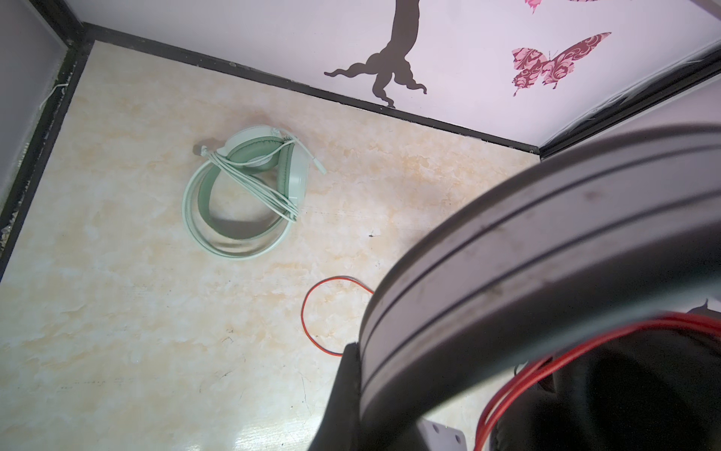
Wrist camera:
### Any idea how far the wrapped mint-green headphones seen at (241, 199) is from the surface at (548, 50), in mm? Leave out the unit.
689

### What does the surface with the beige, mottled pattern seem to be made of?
It looks like glossy stone or ceramic tile with a marbled pattern.

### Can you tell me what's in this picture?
A pale green headset with its cord wrapped around it lies on a beige marbled surface beside a white wall with tree and butterfly decorations, while a large curved grey and black object with red wires fills the right side.

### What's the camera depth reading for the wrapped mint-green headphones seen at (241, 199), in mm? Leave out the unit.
466

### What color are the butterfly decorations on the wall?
Pink and dark red

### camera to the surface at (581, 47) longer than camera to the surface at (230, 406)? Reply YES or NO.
YES

